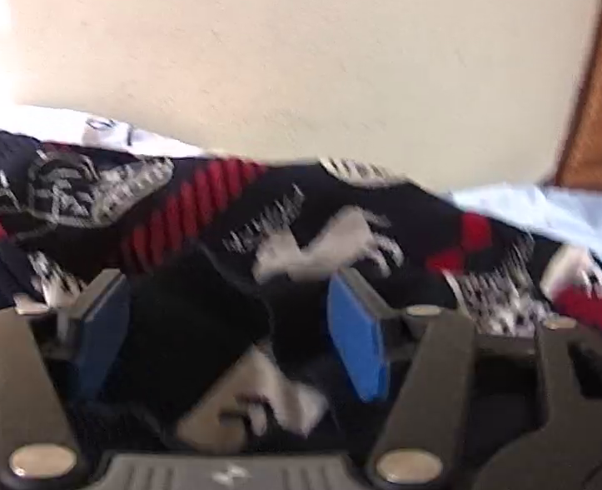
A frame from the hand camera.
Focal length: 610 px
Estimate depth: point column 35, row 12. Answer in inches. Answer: Its depth is about 19.6 in.
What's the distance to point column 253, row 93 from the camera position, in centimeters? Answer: That's 49.7 cm.
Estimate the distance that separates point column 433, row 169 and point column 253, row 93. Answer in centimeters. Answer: My estimate is 16.1 cm.
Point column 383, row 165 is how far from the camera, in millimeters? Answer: Close to 504 mm.
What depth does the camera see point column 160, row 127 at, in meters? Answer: It's roughly 0.533 m from the lens.
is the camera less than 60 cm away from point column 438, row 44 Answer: Yes.
